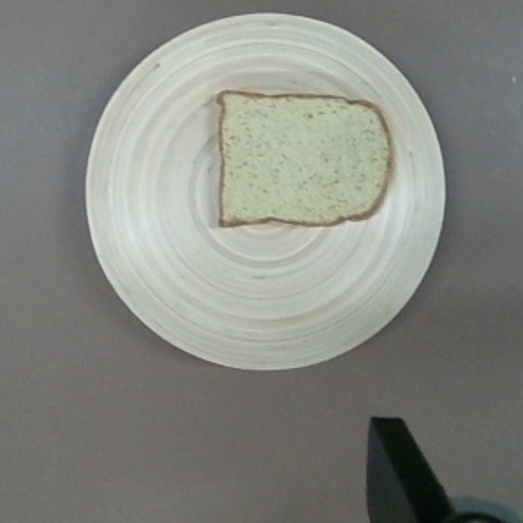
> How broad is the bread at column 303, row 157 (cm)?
14.2 cm
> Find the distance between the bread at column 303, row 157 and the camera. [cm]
57.8 cm
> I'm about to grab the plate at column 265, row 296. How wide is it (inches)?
12.0 in
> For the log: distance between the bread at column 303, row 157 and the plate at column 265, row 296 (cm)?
12.7 cm
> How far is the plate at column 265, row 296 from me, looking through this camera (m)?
0.603 m
